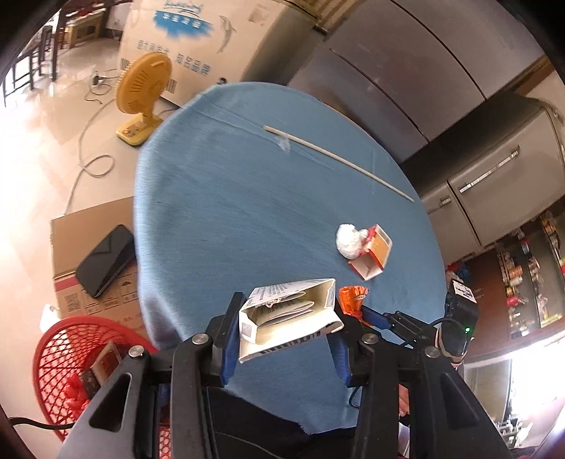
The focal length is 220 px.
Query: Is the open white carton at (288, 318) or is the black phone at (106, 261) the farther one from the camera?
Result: The black phone.
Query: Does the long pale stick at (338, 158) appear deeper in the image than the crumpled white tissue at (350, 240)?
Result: Yes.
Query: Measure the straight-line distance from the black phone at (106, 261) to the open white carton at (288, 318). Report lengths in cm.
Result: 37.4 cm.
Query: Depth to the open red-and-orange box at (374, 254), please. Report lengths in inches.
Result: 12.1 in.
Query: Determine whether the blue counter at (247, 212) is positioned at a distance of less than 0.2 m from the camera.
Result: No.
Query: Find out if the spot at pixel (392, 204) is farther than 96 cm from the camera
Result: No.
